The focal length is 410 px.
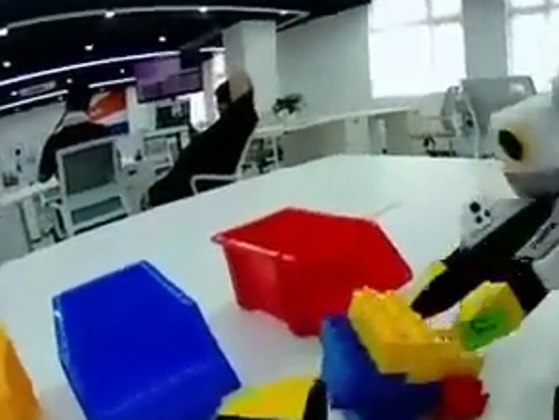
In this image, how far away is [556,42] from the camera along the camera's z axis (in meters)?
3.029

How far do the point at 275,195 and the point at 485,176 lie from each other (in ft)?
1.559

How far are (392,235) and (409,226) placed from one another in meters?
0.048

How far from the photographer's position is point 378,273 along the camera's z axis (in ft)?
1.293

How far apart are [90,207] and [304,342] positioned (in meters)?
2.373

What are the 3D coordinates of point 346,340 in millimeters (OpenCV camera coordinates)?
(35, 74, 222)

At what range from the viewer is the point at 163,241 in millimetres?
735

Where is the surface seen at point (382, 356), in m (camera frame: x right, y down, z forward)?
(0.050, 0.076, 0.197)

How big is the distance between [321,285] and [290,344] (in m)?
0.066

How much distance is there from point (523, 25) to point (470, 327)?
14.010 feet

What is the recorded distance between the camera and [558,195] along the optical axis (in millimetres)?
222

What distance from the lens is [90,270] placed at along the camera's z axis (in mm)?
644

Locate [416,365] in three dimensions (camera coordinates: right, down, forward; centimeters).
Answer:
(6.9, 8.5, 20.0)

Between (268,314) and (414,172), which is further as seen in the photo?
(414,172)

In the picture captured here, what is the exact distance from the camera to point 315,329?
35.9 cm

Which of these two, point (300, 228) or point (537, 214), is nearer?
point (537, 214)

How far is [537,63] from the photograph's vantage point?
10.618 ft

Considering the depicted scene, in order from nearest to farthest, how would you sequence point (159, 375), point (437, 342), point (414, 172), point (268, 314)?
1. point (437, 342)
2. point (159, 375)
3. point (268, 314)
4. point (414, 172)

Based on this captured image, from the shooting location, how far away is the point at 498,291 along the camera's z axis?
7.59 inches

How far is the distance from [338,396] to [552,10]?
4.285m

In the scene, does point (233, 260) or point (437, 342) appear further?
point (233, 260)

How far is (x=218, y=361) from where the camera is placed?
11.04 inches

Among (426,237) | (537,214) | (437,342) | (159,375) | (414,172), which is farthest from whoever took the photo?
(414,172)
